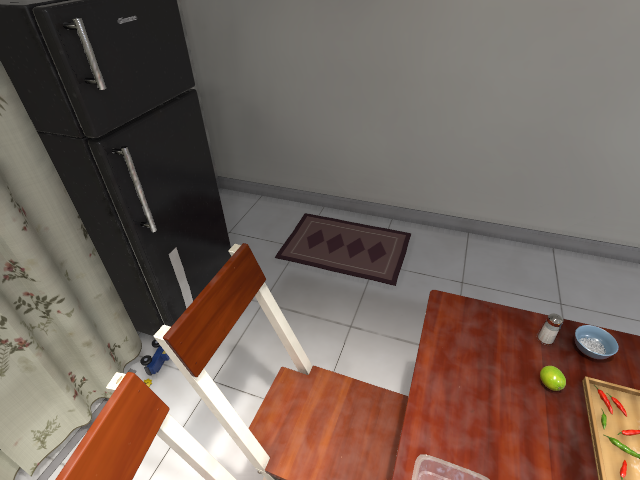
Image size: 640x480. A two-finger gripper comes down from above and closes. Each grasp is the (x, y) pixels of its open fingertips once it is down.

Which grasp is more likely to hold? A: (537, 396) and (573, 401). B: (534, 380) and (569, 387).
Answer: B

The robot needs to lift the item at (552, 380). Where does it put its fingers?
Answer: [[534, 371], [568, 391]]

